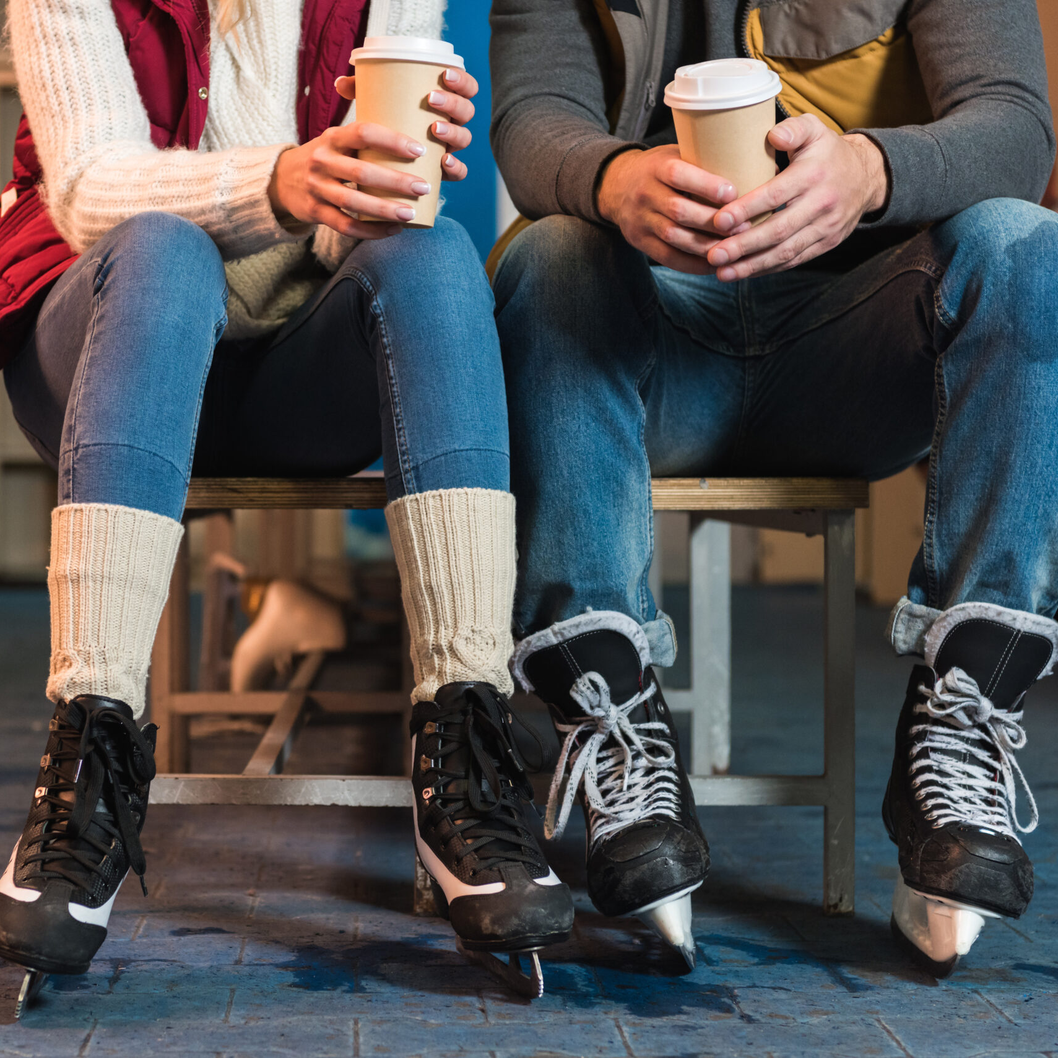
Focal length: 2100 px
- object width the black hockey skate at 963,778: 0.4 ft.
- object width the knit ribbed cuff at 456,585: 0.3 ft.
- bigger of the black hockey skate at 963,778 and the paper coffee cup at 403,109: The black hockey skate.
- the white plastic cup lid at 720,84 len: 0.3 ft.
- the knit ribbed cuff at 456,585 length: 0.5 ft.
